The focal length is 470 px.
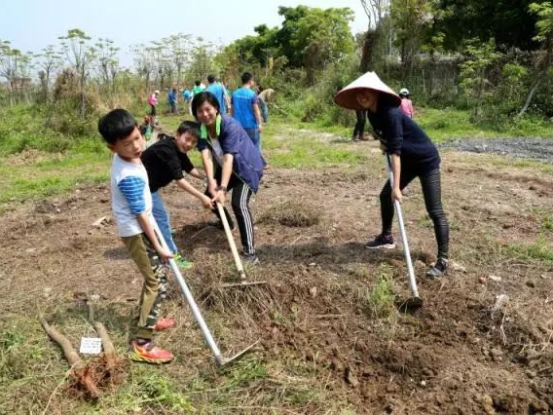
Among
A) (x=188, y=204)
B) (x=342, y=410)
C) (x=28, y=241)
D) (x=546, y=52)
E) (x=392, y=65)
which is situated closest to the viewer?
(x=342, y=410)

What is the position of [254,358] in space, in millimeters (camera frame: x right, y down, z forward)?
(-128, 882, 2751)

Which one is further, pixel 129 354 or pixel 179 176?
pixel 179 176

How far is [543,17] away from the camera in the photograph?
1371cm

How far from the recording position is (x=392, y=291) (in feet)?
10.9

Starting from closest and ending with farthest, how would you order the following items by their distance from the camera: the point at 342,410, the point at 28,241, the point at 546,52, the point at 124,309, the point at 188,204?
the point at 342,410
the point at 124,309
the point at 28,241
the point at 188,204
the point at 546,52

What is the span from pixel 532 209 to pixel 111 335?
181 inches

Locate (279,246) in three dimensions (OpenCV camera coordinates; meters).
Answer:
(0.03, 0.37, 4.42)

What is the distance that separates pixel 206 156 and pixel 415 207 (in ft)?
8.88

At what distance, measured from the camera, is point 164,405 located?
2487 millimetres

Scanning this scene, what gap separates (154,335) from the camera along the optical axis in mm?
3072

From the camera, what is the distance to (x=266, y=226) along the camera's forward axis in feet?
16.4

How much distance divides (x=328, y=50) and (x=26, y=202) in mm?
17519

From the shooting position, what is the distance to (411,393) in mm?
2587

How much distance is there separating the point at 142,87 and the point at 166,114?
3.04 metres

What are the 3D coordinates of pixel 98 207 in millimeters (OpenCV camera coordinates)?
(-2296, -7, 6072)

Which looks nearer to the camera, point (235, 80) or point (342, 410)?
point (342, 410)

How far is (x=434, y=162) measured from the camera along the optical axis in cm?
365

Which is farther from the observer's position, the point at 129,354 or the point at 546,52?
the point at 546,52

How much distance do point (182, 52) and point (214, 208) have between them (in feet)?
74.1

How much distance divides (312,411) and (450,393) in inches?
29.9

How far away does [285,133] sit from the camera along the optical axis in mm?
12983

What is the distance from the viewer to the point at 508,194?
5.88 m
